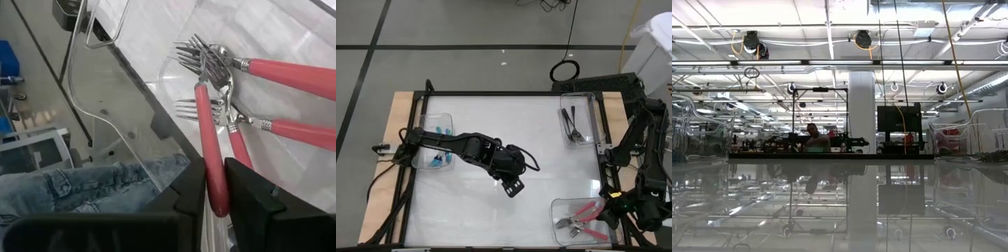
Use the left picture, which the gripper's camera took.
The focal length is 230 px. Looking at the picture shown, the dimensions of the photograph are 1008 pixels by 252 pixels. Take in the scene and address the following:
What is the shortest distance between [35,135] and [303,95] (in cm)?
161.3

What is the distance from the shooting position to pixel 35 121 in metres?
3.295

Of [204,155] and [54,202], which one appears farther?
[54,202]

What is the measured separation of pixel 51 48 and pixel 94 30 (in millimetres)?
2525

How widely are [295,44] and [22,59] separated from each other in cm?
370.4

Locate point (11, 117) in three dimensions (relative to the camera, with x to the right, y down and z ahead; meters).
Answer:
(-2.180, -0.122, 3.388)

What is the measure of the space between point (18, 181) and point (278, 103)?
771mm

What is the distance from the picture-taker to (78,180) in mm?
837

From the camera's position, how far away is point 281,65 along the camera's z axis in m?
0.167

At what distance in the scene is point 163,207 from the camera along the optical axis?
0.061m

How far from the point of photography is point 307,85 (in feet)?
0.496

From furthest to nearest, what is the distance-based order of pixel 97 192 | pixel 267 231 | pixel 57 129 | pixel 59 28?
pixel 59 28
pixel 57 129
pixel 97 192
pixel 267 231

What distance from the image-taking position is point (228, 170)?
9.2 cm

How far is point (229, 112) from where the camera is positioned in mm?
219

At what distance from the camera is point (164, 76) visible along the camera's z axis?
28.6cm

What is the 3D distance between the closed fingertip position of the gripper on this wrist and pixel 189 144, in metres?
0.170

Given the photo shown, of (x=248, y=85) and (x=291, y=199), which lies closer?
(x=291, y=199)

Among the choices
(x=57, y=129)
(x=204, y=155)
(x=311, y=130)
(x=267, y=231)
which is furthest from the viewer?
(x=57, y=129)

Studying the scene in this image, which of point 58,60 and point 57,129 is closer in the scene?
point 57,129

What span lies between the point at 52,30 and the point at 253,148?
2.733m

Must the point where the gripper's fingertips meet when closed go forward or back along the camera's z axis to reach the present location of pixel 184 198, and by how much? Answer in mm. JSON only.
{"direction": "back", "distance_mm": 42}

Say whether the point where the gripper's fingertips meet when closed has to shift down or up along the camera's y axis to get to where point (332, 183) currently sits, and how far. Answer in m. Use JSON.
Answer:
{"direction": "down", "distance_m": 0.030}

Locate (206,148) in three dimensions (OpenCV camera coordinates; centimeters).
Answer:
(1.8, 1.0, 10.3)

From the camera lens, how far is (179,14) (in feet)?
0.833

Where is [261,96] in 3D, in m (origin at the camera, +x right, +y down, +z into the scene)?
(0.089, -0.028, 0.206)

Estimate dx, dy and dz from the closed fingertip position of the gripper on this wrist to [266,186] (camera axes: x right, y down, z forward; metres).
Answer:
(0.010, 0.001, -0.037)

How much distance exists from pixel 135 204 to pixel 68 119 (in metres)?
2.133
